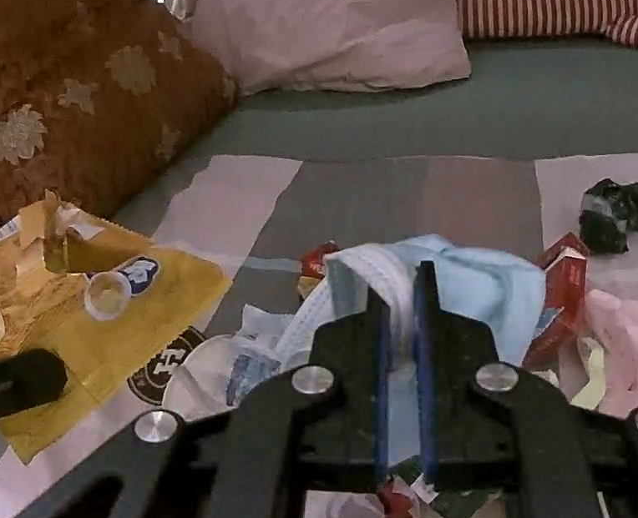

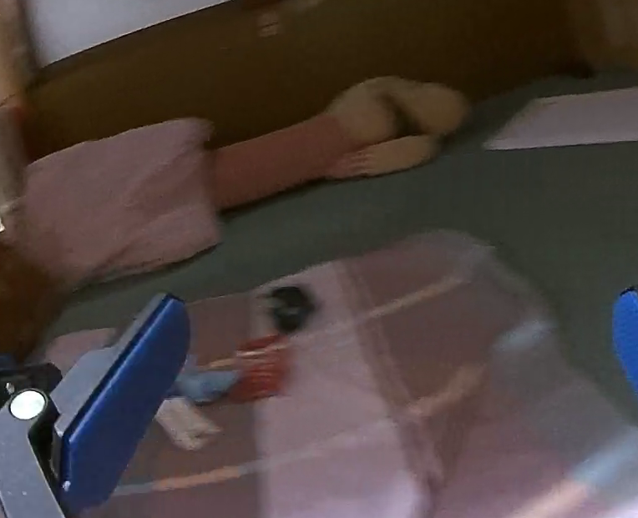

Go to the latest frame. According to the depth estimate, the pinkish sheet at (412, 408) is 50.2 cm from the camera.
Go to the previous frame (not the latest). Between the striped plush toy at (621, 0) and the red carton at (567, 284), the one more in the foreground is the red carton.
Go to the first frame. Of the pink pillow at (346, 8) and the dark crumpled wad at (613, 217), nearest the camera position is the dark crumpled wad.
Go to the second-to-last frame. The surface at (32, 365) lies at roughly 15.1 cm from the camera.
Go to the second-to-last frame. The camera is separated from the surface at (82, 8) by 56.8 cm.
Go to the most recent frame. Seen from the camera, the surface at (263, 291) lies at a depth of 84.2 cm.
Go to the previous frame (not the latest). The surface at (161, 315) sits 19.2 cm from the camera.
